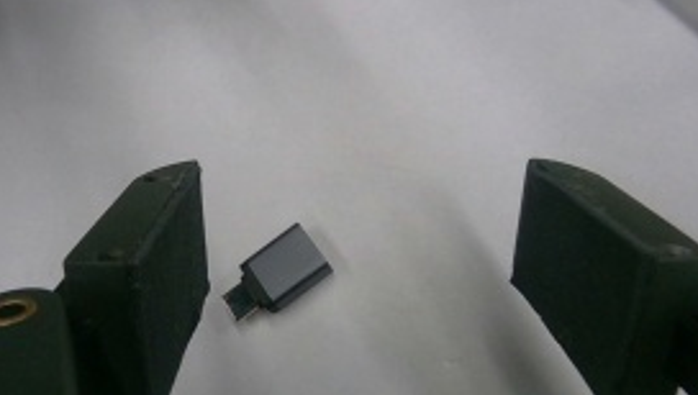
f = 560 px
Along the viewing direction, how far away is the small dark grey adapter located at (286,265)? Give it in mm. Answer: 131 millimeters
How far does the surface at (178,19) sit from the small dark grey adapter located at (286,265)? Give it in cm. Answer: 9.8 centimeters
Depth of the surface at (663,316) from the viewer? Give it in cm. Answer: 6.9 centimeters
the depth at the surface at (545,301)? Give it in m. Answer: 0.091 meters
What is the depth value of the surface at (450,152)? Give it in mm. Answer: 143 millimeters
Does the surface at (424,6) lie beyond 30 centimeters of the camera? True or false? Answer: False
